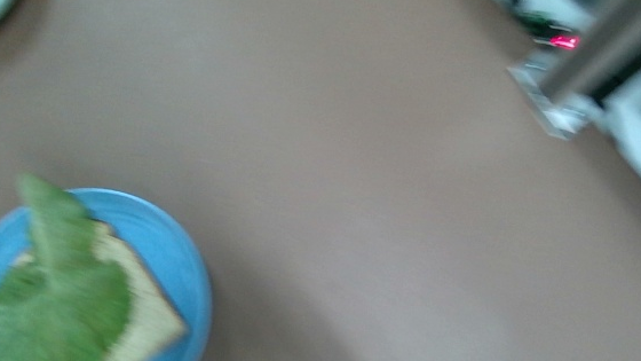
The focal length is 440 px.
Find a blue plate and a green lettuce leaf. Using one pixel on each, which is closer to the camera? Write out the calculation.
Blue plate: at (166, 250), depth ≈ 37.7 cm
Green lettuce leaf: at (60, 306), depth ≈ 34.1 cm
Comparison: 34.1 < 37.7
Answer: green lettuce leaf
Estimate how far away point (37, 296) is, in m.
0.34
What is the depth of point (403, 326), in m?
0.39
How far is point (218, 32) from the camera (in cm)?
42.6
